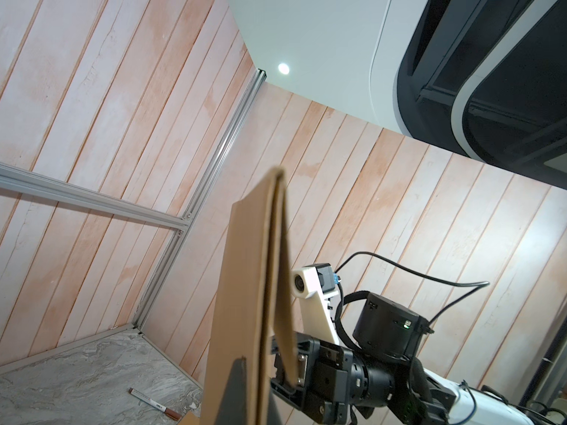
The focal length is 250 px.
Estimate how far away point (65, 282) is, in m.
0.583
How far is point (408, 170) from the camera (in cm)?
73.9
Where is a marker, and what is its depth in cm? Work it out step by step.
Pixel: (173, 415)
Opposite edges: (129, 388), (179, 419)
Size in the image = sqrt((179 - 129)^2 + (419 - 388)^2) = 59 px
Physical size: about 14.0 cm
Depth = focal length * physical size / size in the image = 250 * 14.0 / 59 = 59.3 cm
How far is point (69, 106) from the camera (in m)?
0.446
